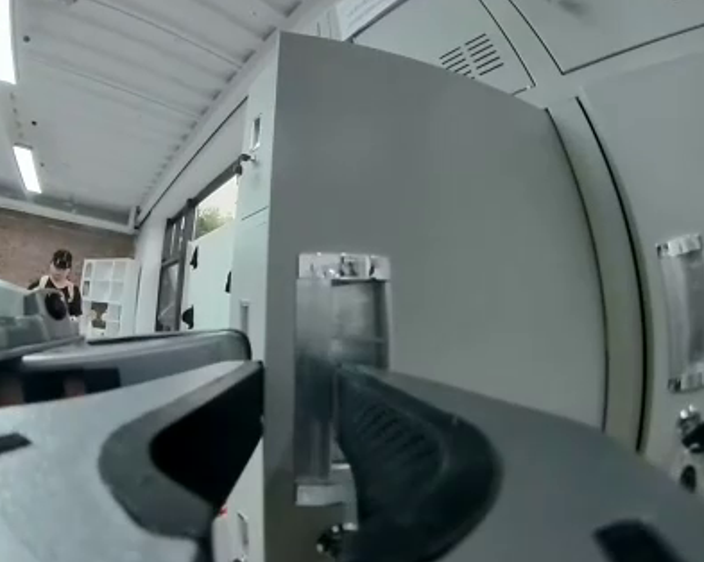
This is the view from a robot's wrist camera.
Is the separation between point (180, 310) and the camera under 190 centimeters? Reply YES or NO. NO
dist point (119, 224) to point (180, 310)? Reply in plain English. Approximately 210 centimeters.
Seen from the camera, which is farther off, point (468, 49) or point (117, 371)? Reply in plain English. Point (468, 49) is the more distant one.
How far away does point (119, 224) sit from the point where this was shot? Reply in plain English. Point (119, 224) sits about 319 centimeters away.
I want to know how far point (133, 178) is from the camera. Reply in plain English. It's 253 centimeters away.
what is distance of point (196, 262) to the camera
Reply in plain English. 258 centimeters, roughly.
